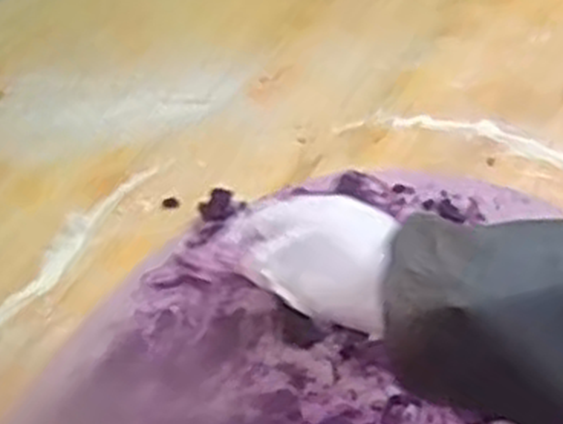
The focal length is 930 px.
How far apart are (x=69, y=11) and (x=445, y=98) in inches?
13.25

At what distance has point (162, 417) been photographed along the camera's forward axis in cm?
55.0

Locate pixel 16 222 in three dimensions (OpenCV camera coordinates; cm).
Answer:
(-18.7, 0.8, 65.0)

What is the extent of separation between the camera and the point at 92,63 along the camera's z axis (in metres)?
0.763

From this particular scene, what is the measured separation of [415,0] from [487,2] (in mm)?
64

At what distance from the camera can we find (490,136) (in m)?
0.732

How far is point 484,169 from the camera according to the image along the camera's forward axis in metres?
0.712

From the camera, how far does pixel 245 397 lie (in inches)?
22.11

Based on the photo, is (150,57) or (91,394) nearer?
(91,394)

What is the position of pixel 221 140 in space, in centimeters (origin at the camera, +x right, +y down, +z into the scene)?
(-4.6, -5.4, 70.2)

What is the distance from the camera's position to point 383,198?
26.31 inches

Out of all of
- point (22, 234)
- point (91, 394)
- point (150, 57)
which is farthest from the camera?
point (150, 57)

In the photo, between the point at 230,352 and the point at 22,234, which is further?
the point at 22,234

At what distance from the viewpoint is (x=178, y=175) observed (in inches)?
26.67

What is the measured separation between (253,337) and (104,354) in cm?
9.4

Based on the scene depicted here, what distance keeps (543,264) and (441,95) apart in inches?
13.89

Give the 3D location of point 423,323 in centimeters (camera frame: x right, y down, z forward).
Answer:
(6.7, 5.3, 44.5)

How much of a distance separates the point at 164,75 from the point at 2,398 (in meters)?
0.309

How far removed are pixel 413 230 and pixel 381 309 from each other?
0.043 metres

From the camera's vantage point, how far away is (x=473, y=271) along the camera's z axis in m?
0.434

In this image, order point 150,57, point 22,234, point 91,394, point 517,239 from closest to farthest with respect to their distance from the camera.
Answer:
1. point 517,239
2. point 91,394
3. point 22,234
4. point 150,57

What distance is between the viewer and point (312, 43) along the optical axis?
0.821 m
